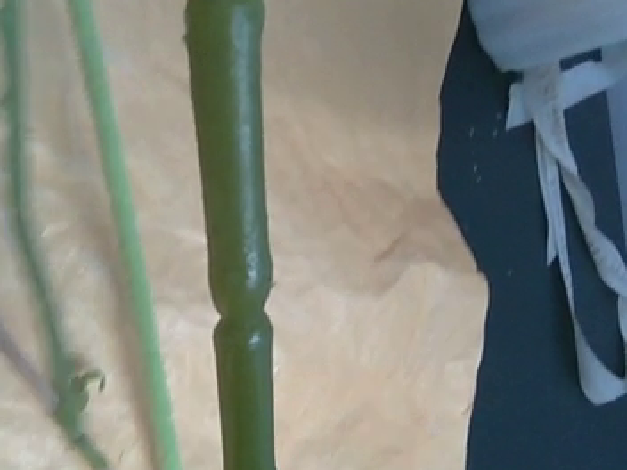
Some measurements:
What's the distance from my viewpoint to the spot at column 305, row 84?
11.5 in
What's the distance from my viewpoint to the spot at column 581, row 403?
19.1 in
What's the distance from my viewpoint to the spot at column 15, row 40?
7.6 in
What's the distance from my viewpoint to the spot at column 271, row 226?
10.1 in
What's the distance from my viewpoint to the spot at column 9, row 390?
6.9 in
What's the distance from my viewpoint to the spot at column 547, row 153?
19.2 in
